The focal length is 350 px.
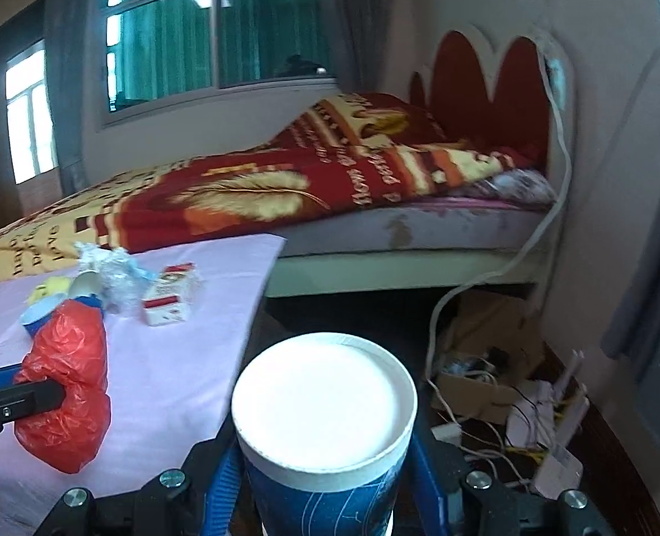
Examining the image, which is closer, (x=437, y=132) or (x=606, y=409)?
(x=606, y=409)

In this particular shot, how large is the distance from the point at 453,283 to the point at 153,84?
2258 millimetres

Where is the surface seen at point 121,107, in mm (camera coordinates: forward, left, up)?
(1890, 1413, 1190)

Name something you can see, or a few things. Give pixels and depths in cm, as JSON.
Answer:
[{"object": "blue paper cup", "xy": [326, 457], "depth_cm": 7.4}]

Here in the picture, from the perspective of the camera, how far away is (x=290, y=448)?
0.076 meters

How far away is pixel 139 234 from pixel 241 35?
1902 mm

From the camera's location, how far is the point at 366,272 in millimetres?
790

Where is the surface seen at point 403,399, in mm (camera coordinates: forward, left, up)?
(89, -21, -36)

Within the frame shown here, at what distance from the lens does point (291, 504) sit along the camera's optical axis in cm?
7.6

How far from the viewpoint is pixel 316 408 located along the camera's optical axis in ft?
0.286

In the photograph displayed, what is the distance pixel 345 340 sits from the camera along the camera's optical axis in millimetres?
109

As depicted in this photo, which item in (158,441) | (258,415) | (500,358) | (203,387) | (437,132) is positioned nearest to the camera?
(258,415)

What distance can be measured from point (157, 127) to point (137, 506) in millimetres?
2362

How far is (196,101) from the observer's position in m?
1.891

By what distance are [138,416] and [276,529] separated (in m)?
0.216

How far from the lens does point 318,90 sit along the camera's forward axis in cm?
193.9

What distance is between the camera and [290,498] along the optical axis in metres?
0.075

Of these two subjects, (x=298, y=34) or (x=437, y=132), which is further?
(x=298, y=34)
